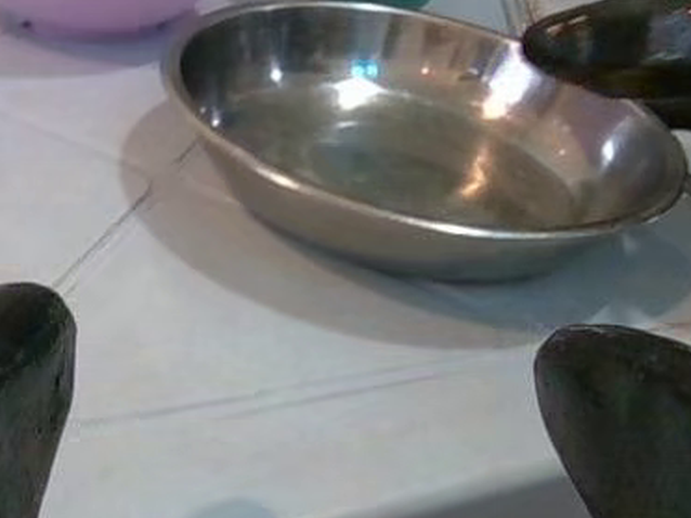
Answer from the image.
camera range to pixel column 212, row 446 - 148 mm.
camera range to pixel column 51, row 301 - 90 mm.
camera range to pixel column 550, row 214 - 254 mm.
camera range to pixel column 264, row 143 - 251 mm.
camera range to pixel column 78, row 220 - 201 mm.
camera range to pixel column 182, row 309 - 180 mm.
